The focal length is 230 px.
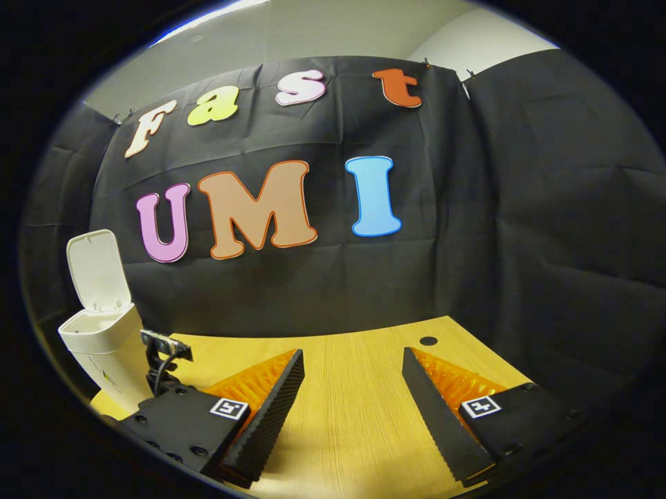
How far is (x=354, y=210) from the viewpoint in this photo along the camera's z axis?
2.326ft

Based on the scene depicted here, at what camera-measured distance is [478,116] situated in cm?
69.4

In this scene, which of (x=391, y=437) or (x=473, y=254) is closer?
(x=391, y=437)

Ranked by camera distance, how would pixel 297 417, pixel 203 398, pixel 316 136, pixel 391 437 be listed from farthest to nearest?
pixel 316 136, pixel 297 417, pixel 391 437, pixel 203 398

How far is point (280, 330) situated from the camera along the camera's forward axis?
2.383ft

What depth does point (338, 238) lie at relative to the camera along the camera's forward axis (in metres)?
0.712

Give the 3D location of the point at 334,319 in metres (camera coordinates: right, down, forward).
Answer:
(0.002, 0.265, 0.732)

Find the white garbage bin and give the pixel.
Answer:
(109, 347)

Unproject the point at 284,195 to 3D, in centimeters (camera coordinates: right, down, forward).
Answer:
(-15.2, -19.4, 69.2)

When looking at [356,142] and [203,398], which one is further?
[356,142]

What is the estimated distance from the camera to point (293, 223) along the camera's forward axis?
0.700 m

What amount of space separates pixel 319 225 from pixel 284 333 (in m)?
0.432

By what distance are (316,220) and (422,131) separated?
557 millimetres

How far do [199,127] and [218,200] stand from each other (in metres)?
0.419

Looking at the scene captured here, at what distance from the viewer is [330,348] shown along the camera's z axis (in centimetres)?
63.0

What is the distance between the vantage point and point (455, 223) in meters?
0.726

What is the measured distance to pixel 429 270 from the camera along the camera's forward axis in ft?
2.413

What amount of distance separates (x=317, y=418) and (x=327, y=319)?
16.37 inches
